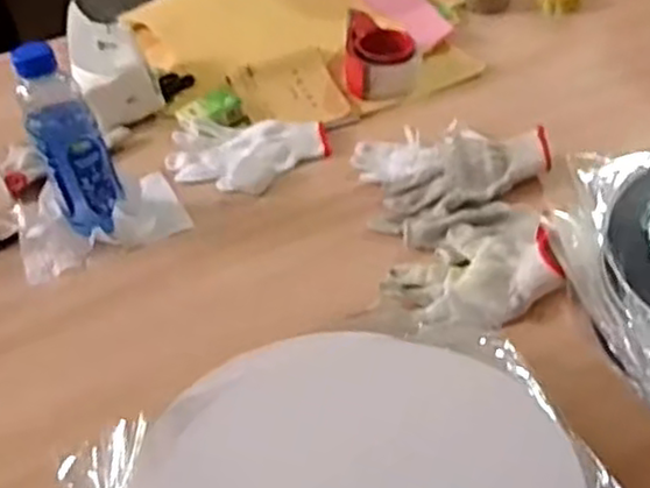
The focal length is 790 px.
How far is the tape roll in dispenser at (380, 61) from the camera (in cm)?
107.5
